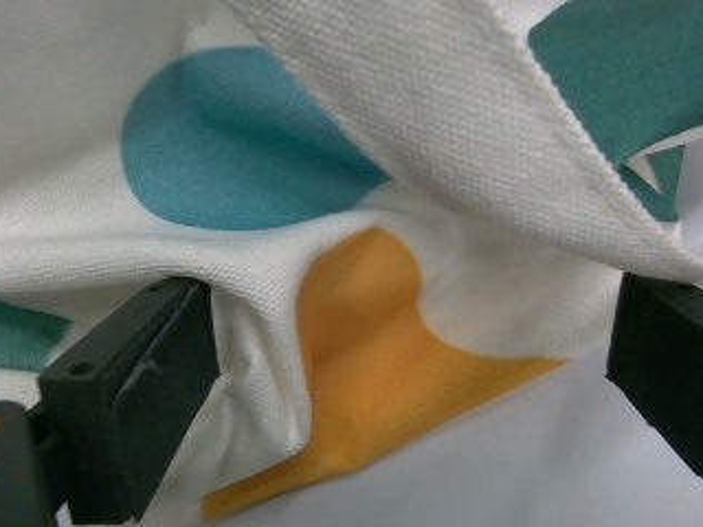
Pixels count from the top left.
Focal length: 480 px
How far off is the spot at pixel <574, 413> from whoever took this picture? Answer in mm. It's 142 millimeters away.
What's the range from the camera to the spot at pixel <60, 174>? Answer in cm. Roughly 9.2 centimeters.
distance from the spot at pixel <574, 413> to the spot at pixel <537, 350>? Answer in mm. About 50 millimeters.
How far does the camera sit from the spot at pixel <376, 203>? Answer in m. 0.102 meters, roughly.
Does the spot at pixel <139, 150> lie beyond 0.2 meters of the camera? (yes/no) No
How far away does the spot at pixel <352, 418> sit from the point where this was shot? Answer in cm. Approximately 10.7 centimeters.
